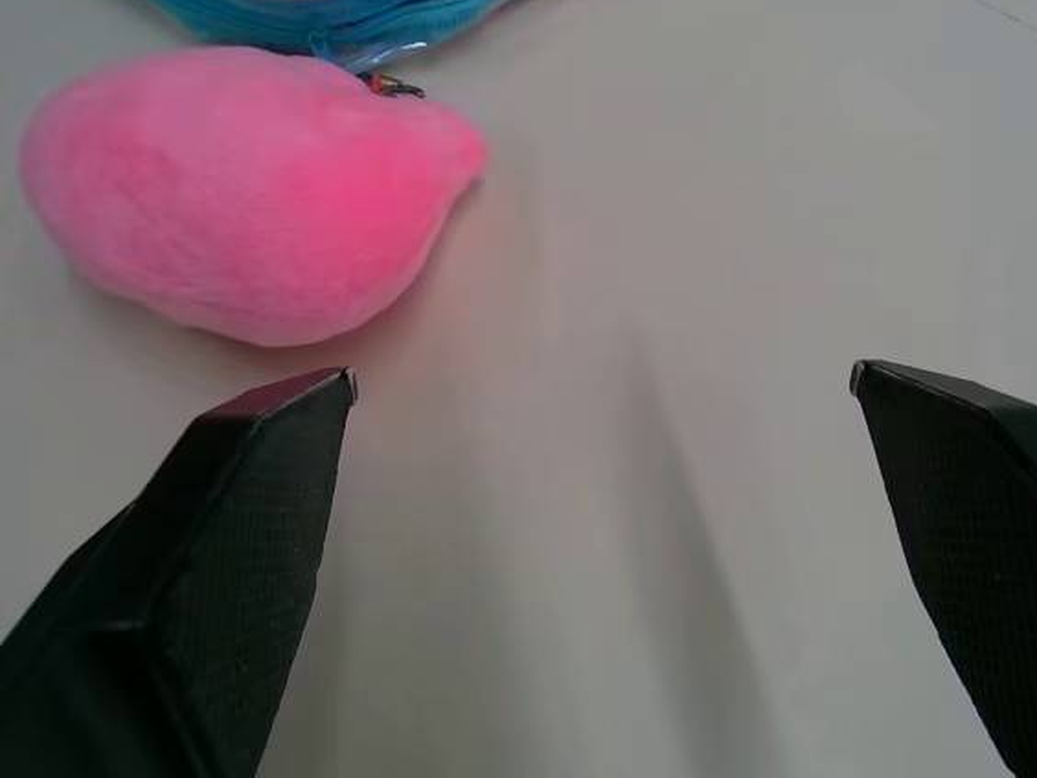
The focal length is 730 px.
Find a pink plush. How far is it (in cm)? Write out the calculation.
Pixel: (239, 190)
Edges: (37, 113), (425, 256)
Size in the image = sqrt((425 - 37)^2 + (256 - 113)^2) = 414 px
Real size ≈ 8.7 cm
Depth = focal length * real size / size in the image = 730 * 8.7 / 414 = 15.3 cm
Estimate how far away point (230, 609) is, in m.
0.064
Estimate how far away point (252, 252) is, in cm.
14.1
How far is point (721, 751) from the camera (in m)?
0.126
